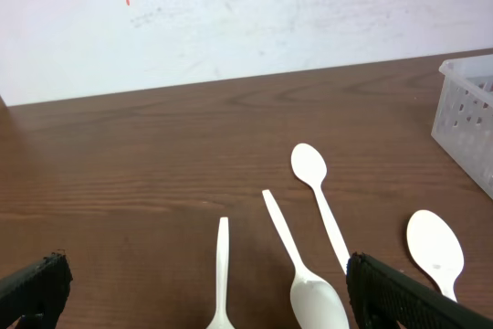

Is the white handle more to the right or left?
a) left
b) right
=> b
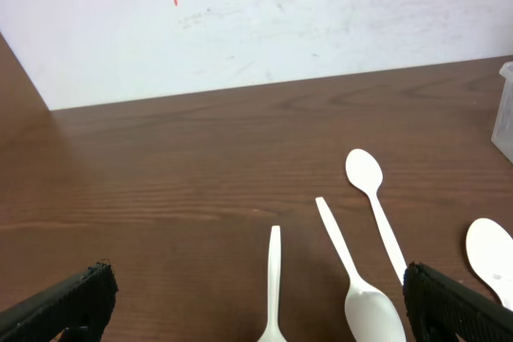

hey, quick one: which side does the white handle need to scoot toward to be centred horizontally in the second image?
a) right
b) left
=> b
